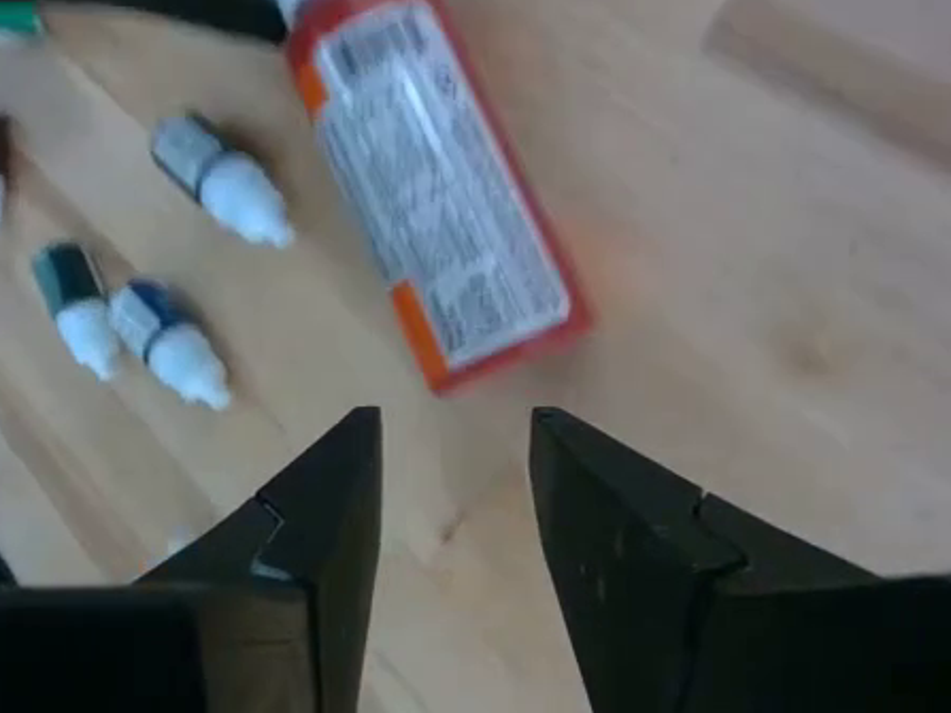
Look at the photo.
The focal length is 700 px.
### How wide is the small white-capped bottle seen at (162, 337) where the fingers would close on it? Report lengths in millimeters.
18

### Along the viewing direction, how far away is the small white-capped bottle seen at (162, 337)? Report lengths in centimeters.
20.0

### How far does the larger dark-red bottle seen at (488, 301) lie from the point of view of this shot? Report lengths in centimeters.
11.7

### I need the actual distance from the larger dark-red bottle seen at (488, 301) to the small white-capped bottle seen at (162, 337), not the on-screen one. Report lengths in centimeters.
11.8

